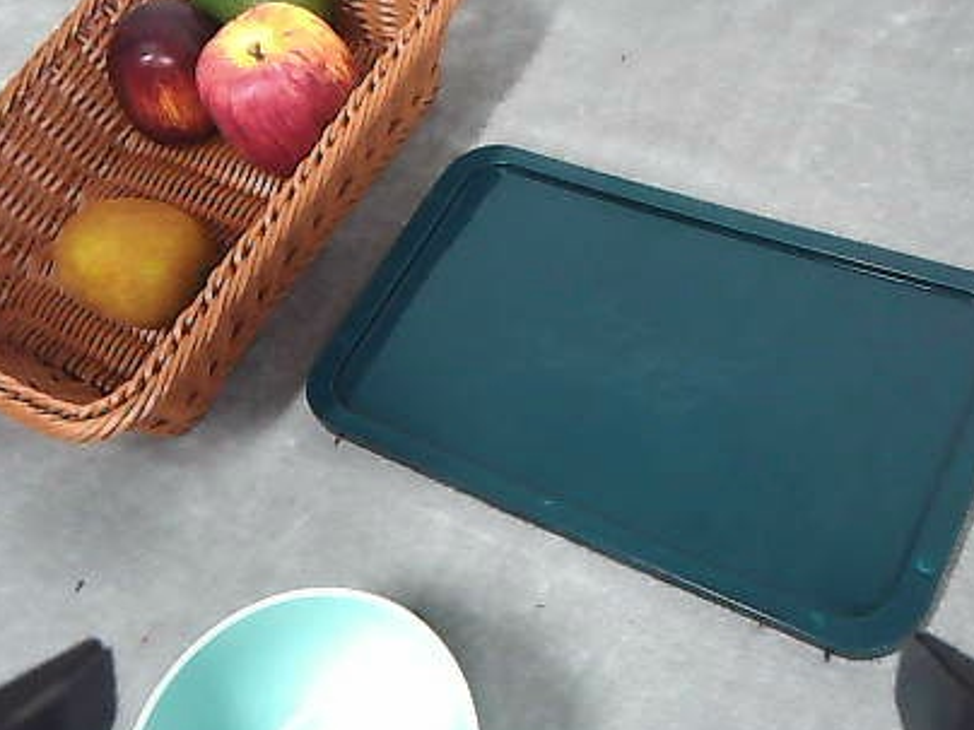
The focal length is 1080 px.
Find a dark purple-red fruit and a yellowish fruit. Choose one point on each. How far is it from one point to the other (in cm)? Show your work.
Dark purple-red fruit: at (155, 66), depth ~ 51.8 cm
Yellowish fruit: at (131, 258), depth ~ 48.1 cm
Difference across the image ~ 9.7 cm
Depth difference = 51.8 - 48.1 = 3.7 cm
Straight-line distance = sqrt(difference across the image**2 + depth difference**2) = sqrt(9.7**2 + 3.7**2) = 10.4 cm
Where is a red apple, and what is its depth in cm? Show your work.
Pixel: (276, 78)
Edge pixels: (227, 138), (320, 15)
Apparent span = sqrt((320 - 227)**2 + (138 - 15)**2) = 154 px
Real span ~ 7.0 cm
Distance from the camera = focal length * real span / apparent span = 1080 * 7.0 / 154 = 49.1 cm
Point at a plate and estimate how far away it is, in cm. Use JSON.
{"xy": [681, 379], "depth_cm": 43.8}
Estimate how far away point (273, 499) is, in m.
0.458
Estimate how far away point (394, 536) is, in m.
0.437
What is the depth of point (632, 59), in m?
0.535
